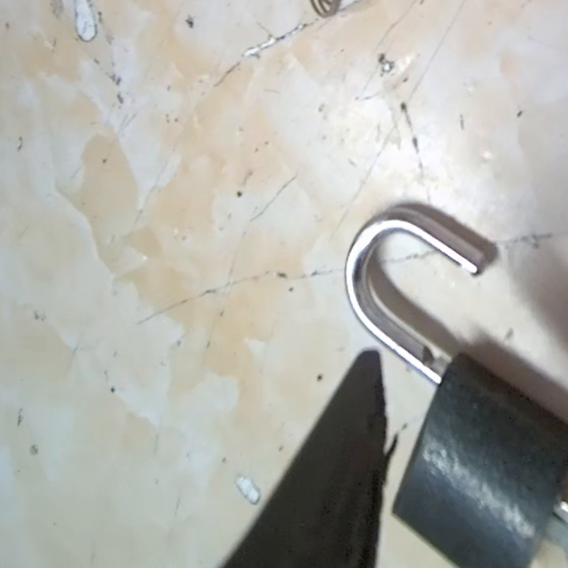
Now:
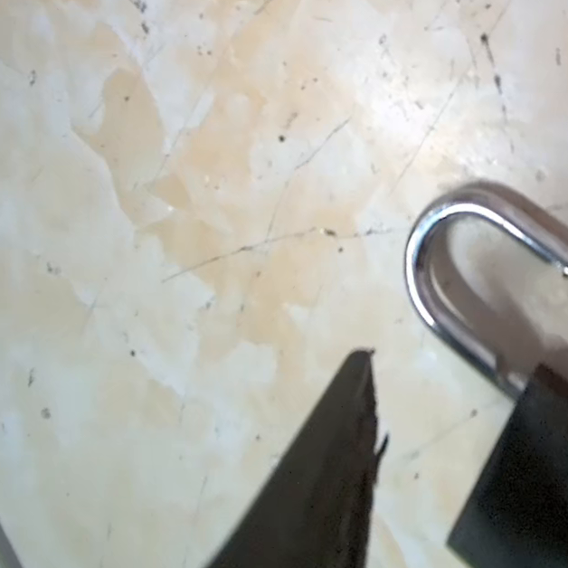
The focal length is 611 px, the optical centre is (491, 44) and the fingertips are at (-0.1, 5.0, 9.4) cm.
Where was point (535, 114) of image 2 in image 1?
[446, 169]
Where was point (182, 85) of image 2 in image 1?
[153, 148]
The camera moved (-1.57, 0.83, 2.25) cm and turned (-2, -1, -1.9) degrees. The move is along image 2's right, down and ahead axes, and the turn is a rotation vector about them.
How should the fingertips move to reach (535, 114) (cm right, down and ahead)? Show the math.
Same point in image 1: (446, 169)
Lens distortion: small
Without the rotation = (446, 169) rotated by (2, 1, 1.9) degrees = (453, 145)
Disparity in x = 453 − 535 = -82 px
Pixels from centre = 453 − 491 = -38 px
Depth = (focal length × move right − pixels from centre × move ahead) ÷ disparity = (611 × (-1.57) − (-38) × 2.25) ÷ (-82) = (-959.27 − (-85.5)) ÷ (-82) = -873.77 ÷ (-82) = 10.7 cm
Right of the camera = (x − centre x) × depth ÷ focal length = (535 − 491) × 10.7 ÷ 611 = 0.8 cm
Down from the camera = (y − centre y) × depth ÷ focal length = (114 − 44) × 10.7 ÷ 611 = 1.2 cm
Offset = (right, down, depth) − fingertips = (0.8, 1.2, 10.7) − (-0.1, 5.0, 9.4) = (0.9, -3.8, 1.3) cm
Is that point where the fingertips would close? no
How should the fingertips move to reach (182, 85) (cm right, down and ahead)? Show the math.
Same point in image 1: (153, 148)
Lens distortion: small, but non-square pixels can throw off triangulation
Depth ≈ 14.2 cm
Right of the camera = (x − centre x) × depth ÷ focal length = (182 − 491) × 14.2 ÷ 611 = -7.2 cm
Down from the camera = (y − centre y) × depth ÷ focal length = (85 − 44) × 14.2 ÷ 611 = 1.0 cm
Offset = (right, down, depth) − fingertips = (-7.2, 1.0, 14.2) − (-0.1, 5.0, 9.4) = (-7.1, -4.0, 4.8) cm
Is that point where the fingertips would close? no
